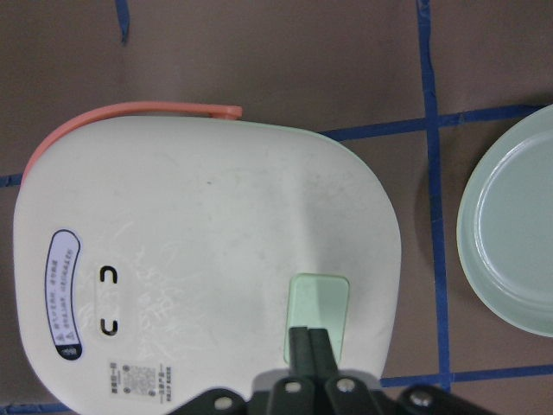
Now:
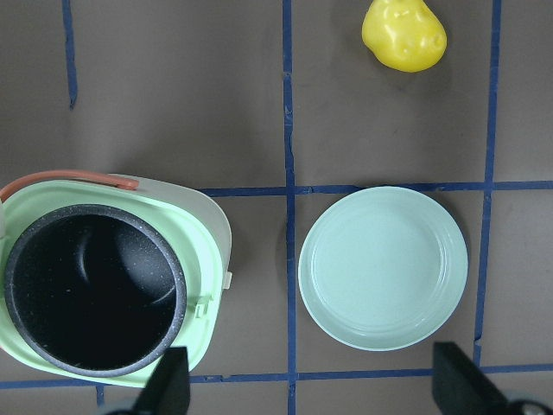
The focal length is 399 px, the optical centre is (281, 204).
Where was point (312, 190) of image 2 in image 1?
[464, 119]
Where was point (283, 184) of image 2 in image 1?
[421, 114]
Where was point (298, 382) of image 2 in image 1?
[454, 384]
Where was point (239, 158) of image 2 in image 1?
[356, 84]
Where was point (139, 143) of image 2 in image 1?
[217, 79]
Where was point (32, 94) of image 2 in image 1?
[72, 31]
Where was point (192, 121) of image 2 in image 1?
[286, 39]
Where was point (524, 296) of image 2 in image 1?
out of view
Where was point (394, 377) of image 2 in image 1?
out of view
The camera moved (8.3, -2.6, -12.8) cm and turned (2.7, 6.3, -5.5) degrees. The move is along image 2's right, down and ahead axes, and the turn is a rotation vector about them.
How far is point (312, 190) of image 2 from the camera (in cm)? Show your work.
Same point in image 1: (464, 119)
Lens distortion: small
Corrected for the turn = (464, 119) rotated by (-2.7, -6.3, 5.5) degrees = (418, 157)
Parallax in x = 418 − 312 = 106 px
Pixels from centre = 418 − 281 = 137 px
Depth = (focal length × move right − pixels from centre × move ahead) ÷ parallax = (399 × 8.3 − 137 × (-12.8)) ÷ 106 = (3311.7 − (-1753.6)) ÷ 106 = 5065.3 ÷ 106 = 47.8 cm
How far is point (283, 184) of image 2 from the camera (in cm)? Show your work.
Same point in image 1: (421, 114)
Lens distortion: small
Corrected for the turn = (421, 114) rotated by (-2.7, -6.3, 5.5) degrees = (379, 147)
Parallax in x = 379 − 283 = 96 px
Pixels from centre = 379 − 281 = 98 px
Depth = (focal length × move right − pixels from centre × move ahead) ÷ parallax = (399 × 8.3 − 98 × (-12.8)) ÷ 96 = (3311.7 − (-1254.4)) ÷ 96 = 4566.1 ÷ 96 = 47.6 cm
